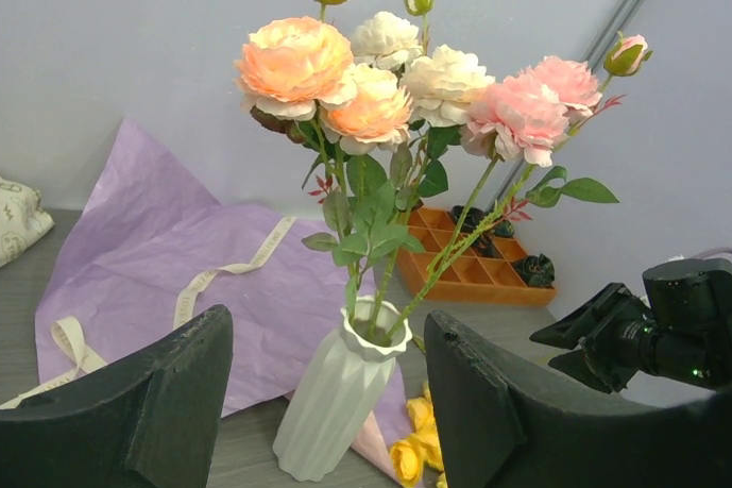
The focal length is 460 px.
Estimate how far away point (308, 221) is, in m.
0.941
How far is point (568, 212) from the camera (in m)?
0.983
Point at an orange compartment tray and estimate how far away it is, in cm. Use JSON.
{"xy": [481, 281], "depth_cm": 94.0}
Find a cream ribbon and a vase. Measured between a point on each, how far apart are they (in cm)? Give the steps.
Cream ribbon: at (66, 330), depth ≈ 55.6 cm
Vase: at (351, 369), depth ≈ 42.0 cm
Gap in the image plane ≈ 34.2 cm
Depth gap = 55.6 - 42.0 = 13.6 cm
Straight-line distance = sqrt(gap in the image plane^2 + depth gap^2) = sqrt(34.2^2 + 13.6^2) = 36.8 cm
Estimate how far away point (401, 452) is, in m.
0.574
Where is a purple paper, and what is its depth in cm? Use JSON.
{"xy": [156, 233], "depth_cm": 76.3}
